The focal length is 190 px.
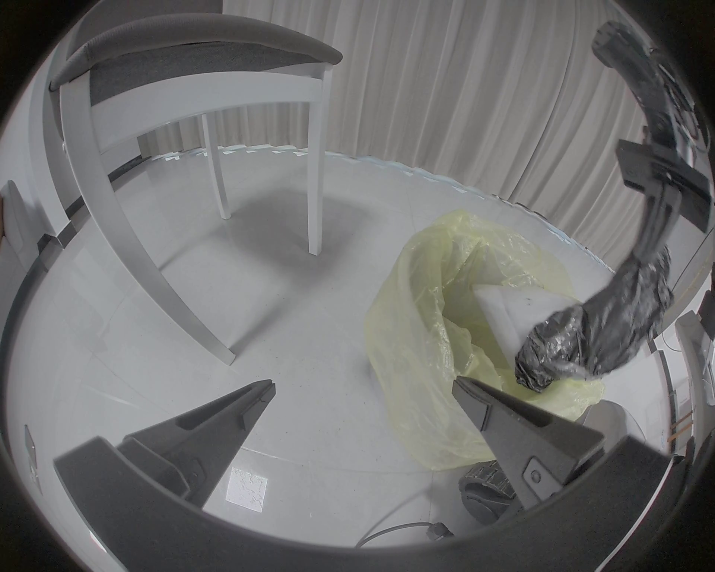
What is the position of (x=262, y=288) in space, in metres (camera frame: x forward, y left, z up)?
(0.419, 0.221, -0.001)

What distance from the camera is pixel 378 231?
2.062ft

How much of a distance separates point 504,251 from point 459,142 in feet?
4.22

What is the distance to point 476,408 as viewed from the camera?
0.06 meters

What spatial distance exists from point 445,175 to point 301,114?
3.507ft

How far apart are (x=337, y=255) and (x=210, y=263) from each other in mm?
350

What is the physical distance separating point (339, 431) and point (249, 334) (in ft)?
0.80

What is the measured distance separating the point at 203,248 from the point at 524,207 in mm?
2013

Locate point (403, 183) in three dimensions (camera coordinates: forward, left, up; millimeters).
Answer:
(976, -250, 577)

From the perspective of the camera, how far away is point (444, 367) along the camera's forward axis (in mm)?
106

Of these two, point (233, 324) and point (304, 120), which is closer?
point (233, 324)

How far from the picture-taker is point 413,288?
0.15 m

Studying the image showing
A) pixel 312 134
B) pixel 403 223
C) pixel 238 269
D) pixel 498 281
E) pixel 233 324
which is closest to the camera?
pixel 498 281

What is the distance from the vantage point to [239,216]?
577mm

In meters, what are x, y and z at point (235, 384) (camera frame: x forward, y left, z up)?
(0.285, 0.216, -0.170)

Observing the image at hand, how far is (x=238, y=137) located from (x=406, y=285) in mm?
1769

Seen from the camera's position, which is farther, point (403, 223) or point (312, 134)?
point (403, 223)

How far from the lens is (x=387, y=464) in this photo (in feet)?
0.79

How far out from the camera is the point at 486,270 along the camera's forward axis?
24.4 centimetres

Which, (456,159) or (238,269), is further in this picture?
(456,159)

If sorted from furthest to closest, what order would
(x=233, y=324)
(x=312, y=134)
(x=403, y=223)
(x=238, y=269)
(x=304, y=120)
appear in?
(x=304, y=120), (x=403, y=223), (x=238, y=269), (x=233, y=324), (x=312, y=134)

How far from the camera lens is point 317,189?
1.224 feet

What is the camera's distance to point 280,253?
1.625 feet
